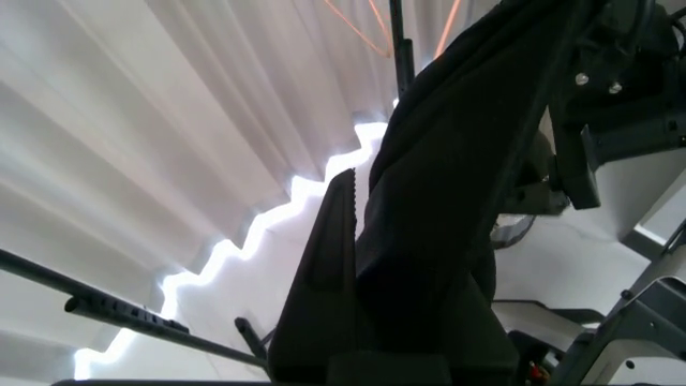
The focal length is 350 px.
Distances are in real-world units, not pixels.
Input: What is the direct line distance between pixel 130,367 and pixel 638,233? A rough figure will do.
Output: 1701 millimeters
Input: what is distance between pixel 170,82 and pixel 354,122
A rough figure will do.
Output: 808 millimeters
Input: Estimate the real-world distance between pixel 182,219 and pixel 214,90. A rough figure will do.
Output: 558 millimeters
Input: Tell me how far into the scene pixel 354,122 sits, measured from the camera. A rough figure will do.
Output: 1618 millimeters
